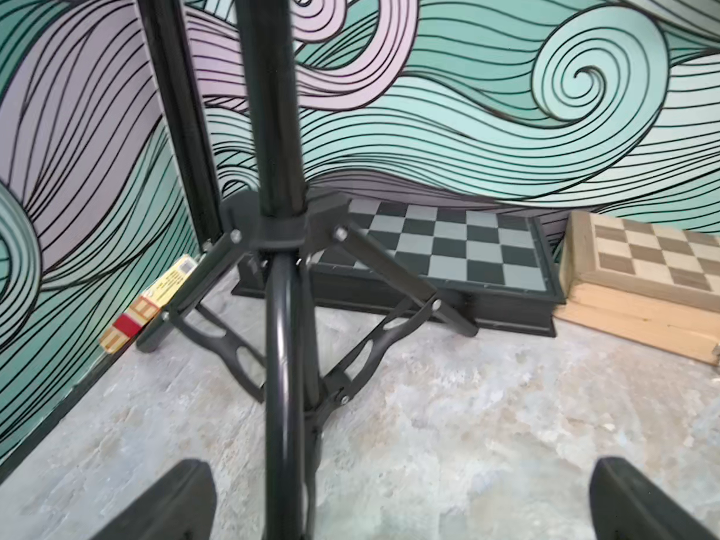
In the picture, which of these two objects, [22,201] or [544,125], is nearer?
[22,201]

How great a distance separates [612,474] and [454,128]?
40.6 centimetres

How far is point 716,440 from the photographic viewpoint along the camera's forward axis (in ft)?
0.853

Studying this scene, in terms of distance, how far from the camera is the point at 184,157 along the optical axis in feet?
1.549

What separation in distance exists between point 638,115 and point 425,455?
38.8 cm

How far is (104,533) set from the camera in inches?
3.09

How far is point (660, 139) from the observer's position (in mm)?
392

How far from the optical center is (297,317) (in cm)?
17.9

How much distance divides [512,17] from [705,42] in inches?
7.36

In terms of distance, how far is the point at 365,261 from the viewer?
0.233 metres

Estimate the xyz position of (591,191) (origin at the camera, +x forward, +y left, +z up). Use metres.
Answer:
(0.435, -0.272, 0.086)

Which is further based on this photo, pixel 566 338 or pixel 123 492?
pixel 566 338

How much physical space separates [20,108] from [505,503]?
42.6 centimetres

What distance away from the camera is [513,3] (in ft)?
1.196

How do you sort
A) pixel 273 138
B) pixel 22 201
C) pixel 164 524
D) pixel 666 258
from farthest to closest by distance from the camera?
1. pixel 666 258
2. pixel 22 201
3. pixel 273 138
4. pixel 164 524

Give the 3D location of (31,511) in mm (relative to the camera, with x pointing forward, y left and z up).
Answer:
(257, 189, -131)

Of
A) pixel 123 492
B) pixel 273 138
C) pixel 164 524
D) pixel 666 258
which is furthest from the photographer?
pixel 666 258

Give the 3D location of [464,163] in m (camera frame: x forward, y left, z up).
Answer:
(0.454, -0.124, 0.119)

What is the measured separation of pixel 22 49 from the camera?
12.25 inches

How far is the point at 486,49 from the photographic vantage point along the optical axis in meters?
0.389

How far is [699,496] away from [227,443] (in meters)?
0.306

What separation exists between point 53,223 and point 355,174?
11.52 inches

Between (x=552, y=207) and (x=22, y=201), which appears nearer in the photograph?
(x=22, y=201)
